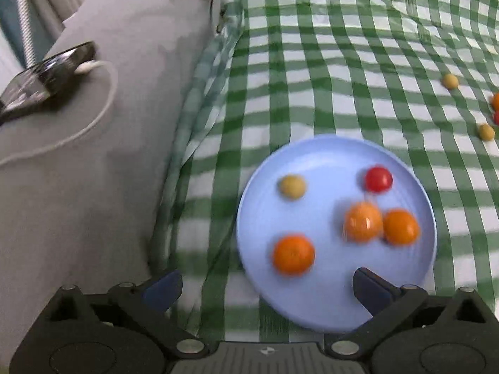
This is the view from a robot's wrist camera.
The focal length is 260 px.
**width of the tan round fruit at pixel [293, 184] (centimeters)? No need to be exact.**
Edge to edge, the tan round fruit at pixel [293, 184] spans 3 cm.

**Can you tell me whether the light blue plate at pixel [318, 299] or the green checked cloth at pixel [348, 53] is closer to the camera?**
Checking the light blue plate at pixel [318, 299] against the green checked cloth at pixel [348, 53], the one with less depth is the light blue plate.

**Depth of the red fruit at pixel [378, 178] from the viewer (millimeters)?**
The z-distance from the camera to the red fruit at pixel [378, 178] is 255 mm.

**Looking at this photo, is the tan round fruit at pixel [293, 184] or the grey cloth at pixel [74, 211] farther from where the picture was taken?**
Comparing the grey cloth at pixel [74, 211] and the tan round fruit at pixel [293, 184], the more distant object is the tan round fruit.

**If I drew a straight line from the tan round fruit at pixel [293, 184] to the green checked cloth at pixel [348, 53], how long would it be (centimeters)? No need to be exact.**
As the crow flies, the tan round fruit at pixel [293, 184] to the green checked cloth at pixel [348, 53] is 27 cm.

